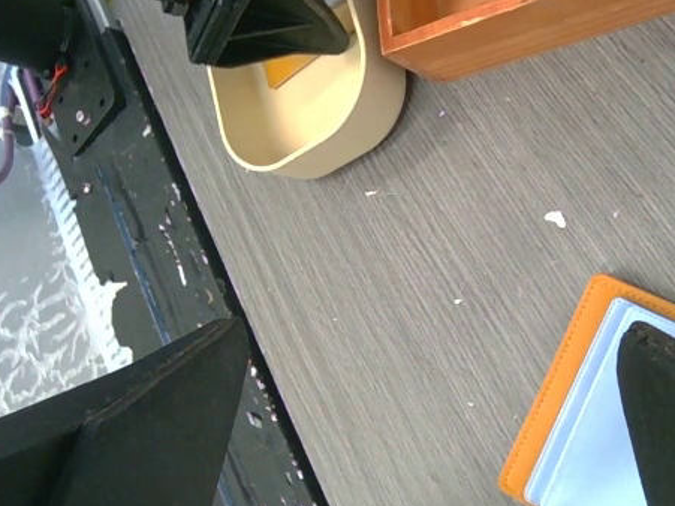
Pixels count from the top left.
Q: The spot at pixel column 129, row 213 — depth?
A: 19.1 in.
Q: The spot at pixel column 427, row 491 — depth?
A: 12.4 in.
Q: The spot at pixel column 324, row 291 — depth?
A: 14.4 in.
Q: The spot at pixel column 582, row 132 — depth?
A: 10.8 in.
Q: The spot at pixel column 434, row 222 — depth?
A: 12.7 in.
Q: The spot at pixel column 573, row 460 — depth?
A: 9.7 in.
